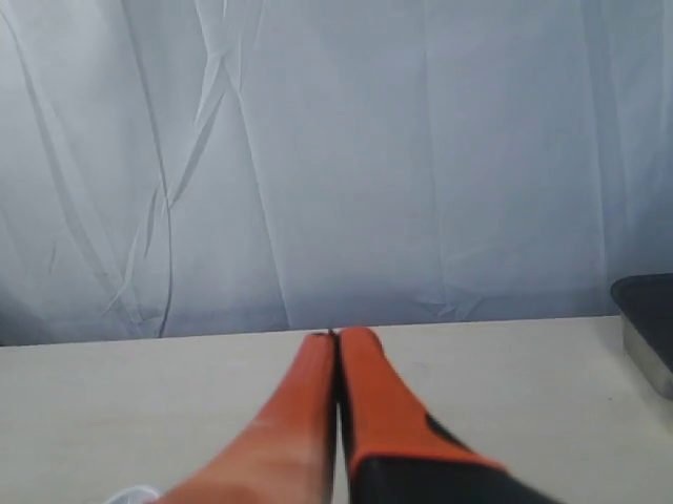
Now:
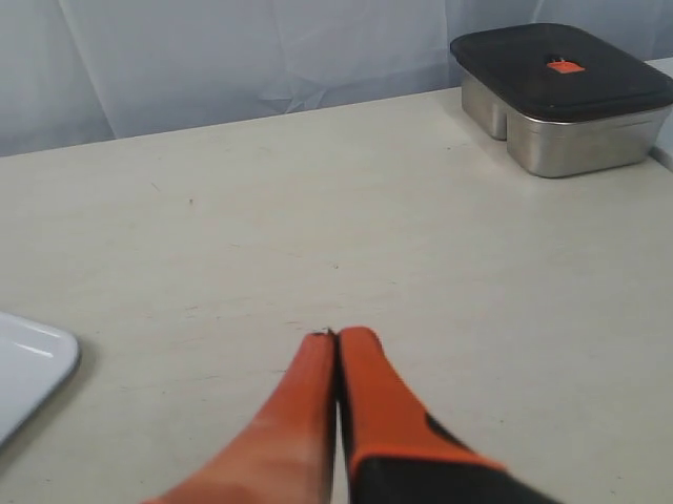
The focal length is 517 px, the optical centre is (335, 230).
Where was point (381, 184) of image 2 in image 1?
[537, 433]
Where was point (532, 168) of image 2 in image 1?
out of view
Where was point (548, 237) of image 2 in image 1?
out of view
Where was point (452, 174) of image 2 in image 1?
[613, 435]
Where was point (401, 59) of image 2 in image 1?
[557, 279]
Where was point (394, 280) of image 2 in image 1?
out of view
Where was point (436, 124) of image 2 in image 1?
[595, 362]
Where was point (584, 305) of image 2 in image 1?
out of view
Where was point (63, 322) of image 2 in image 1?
out of view
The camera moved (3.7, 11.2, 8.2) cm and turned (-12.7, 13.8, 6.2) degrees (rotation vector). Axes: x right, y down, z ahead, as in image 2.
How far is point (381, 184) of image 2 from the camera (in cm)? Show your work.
Match in image 1: (537, 433)
Lens distortion: small
With the camera's turn undone = (537, 433) rotated by (12.7, -13.8, -6.2) degrees = (409, 287)
Shift in y = 287 - 184 = 103 px
Pixels from centre = 287 - 230 = 57 px
Depth = (focal length * move down - pixels from centre * move ahead) / shift = (517 * 11.2 - 57 * 8.2) / 103 = (5790.4 - 467.4) / 103 = 5323 / 103 = 51.7 cm
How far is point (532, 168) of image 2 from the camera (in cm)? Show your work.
Match in image 1: out of view, so can't triangulate
Estimated depth: about 50.7 cm
